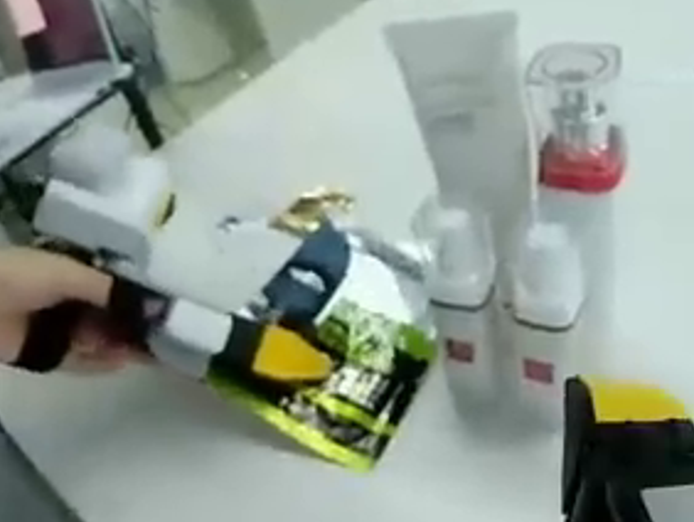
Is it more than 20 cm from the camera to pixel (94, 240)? yes
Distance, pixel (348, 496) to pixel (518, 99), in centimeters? 20.6 cm
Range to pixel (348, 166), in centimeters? 52.7 cm
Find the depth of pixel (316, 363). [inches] 11.5 in
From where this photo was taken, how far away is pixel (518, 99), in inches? 8.1 in
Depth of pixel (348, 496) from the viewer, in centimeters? 25.4 cm
